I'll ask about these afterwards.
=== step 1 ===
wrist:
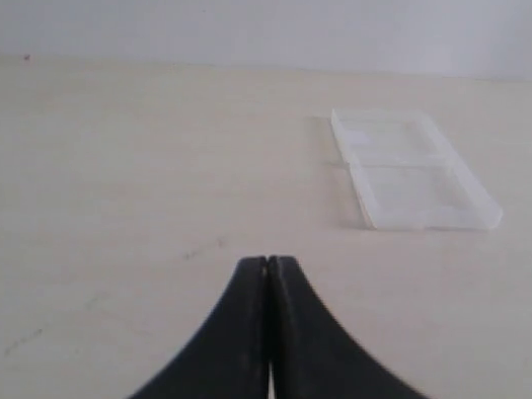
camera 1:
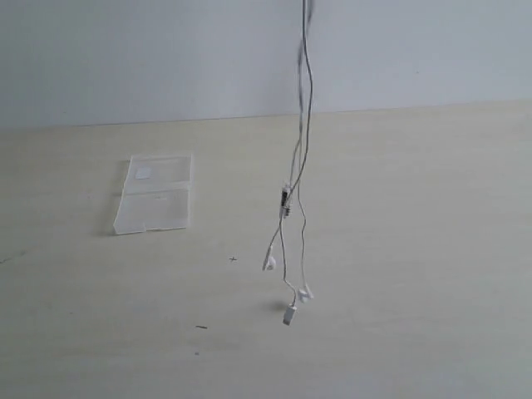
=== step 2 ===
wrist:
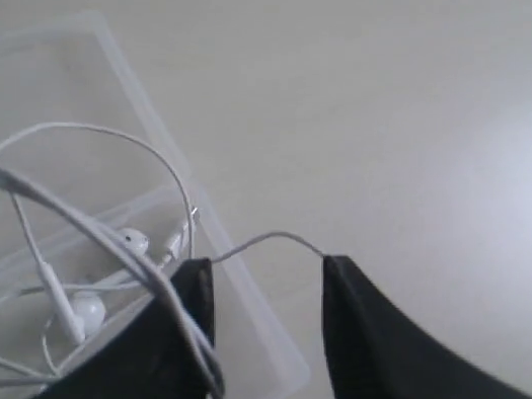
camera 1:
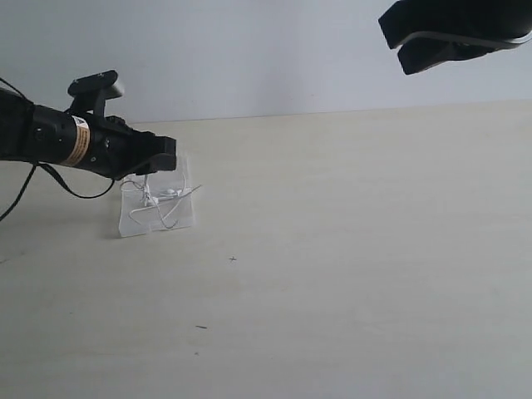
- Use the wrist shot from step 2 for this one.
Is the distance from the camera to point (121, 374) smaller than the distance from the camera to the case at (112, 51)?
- yes
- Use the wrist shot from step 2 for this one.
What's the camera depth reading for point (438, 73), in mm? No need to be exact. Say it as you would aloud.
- three hundred eighteen millimetres
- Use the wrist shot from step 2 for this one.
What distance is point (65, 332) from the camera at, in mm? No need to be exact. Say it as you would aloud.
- one hundred ninety millimetres
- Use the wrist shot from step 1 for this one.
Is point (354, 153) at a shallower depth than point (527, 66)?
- yes
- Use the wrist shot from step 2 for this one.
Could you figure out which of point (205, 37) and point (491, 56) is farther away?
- point (491, 56)
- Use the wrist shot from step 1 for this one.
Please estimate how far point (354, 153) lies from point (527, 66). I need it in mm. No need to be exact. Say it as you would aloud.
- three hundred fifty-one millimetres
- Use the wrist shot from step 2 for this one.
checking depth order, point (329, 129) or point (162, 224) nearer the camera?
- point (162, 224)
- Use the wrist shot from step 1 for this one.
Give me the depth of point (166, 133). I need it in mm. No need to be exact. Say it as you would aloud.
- five hundred eighteen millimetres
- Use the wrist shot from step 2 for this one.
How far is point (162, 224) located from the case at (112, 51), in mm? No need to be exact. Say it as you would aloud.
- ninety millimetres
